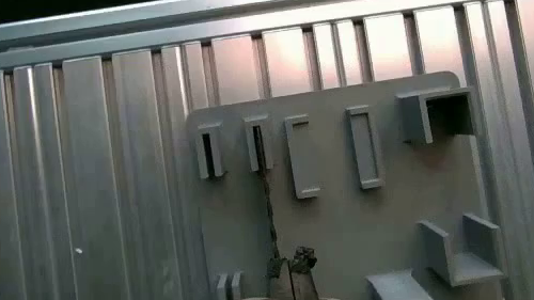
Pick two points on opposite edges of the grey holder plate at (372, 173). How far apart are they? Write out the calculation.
True span ≈ 21.0 cm
Edges: (205, 242), (479, 201)
Apparent span = √((479 - 205)² + (242 - 201)²) = 277 px
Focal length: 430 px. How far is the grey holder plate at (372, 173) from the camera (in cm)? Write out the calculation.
Distance from the camera = focal length × true span / apparent span = 430 × 21.0 / 277 = 32.6 cm
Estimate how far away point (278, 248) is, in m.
0.316
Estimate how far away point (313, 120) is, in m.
0.322
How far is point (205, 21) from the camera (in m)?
0.336
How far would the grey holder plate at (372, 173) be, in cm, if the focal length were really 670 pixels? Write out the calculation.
Distance from the camera = focal length × true span / apparent span = 670 × 21.0 / 277 = 50.8 cm
